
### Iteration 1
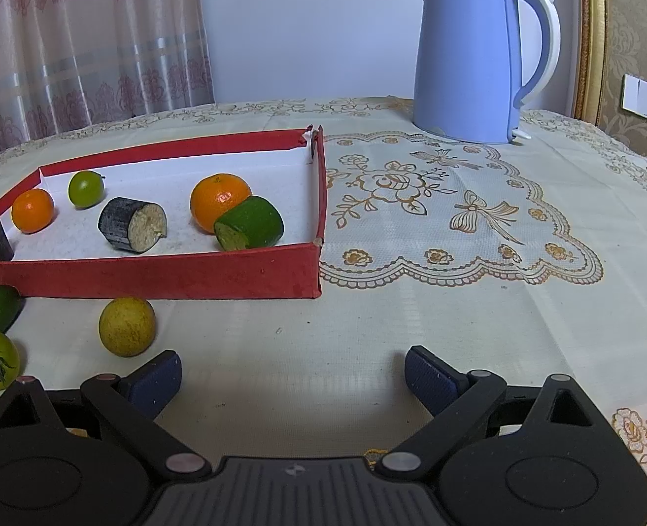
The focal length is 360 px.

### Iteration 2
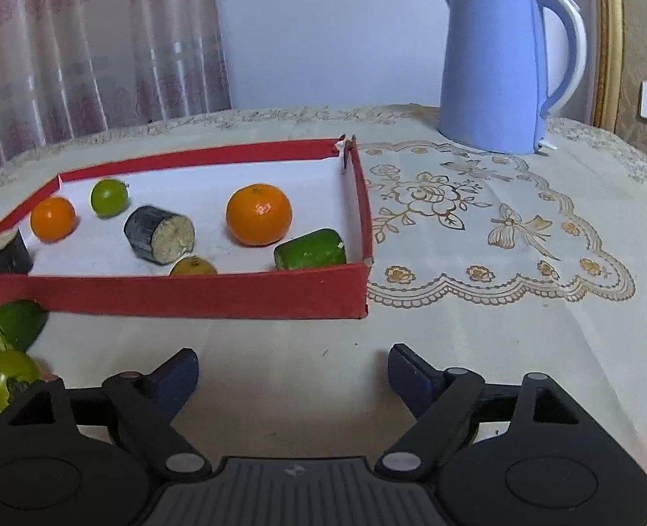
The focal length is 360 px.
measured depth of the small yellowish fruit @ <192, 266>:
7.1 inches
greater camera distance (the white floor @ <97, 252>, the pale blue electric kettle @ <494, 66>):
the pale blue electric kettle
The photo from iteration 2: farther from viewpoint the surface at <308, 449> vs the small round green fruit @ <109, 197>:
the small round green fruit @ <109, 197>
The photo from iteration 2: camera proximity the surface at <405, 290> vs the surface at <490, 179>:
the surface at <405, 290>
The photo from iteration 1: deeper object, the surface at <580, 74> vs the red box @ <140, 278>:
the surface at <580, 74>
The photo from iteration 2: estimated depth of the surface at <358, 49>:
37.7 inches
